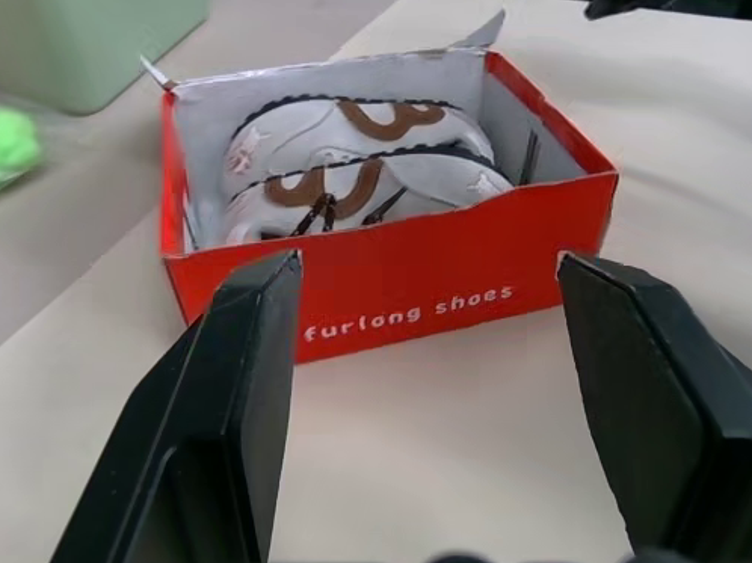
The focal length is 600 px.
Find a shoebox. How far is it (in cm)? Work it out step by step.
Pixel: (390, 283)
Edges: (160, 224), (607, 160)
Size in pixels = sqrt((607 - 160)**2 + (224 - 160)**2) = 452 px
Actual size ~ 19.4 cm
Distance = focal length * actual size / size in pixels = 600 * 19.4 / 452 = 25.8 cm
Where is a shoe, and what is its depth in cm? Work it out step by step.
Pixel: (293, 135)
Edges: (229, 153), (466, 119)
Size in pixels = sqrt((466 - 229)**2 + (153 - 119)**2) = 239 px
Actual size ~ 13.4 cm
Distance = focal length * actual size / size in pixels = 600 * 13.4 / 239 = 33.6 cm
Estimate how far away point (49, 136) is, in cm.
46.0
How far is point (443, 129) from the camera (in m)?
0.334
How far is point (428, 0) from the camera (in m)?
0.672
